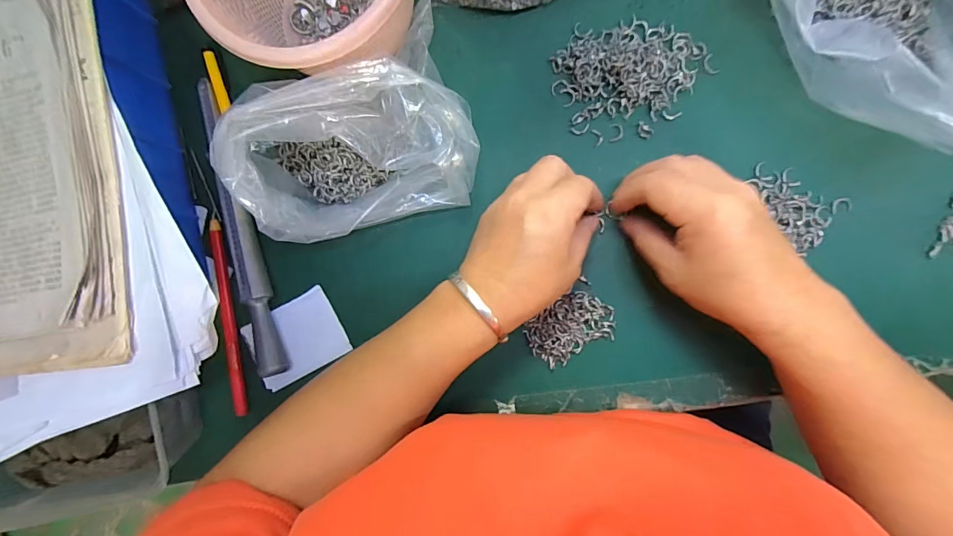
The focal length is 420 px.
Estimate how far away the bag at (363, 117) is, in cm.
28.3
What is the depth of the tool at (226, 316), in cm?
33.4
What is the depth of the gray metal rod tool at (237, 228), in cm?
32.6
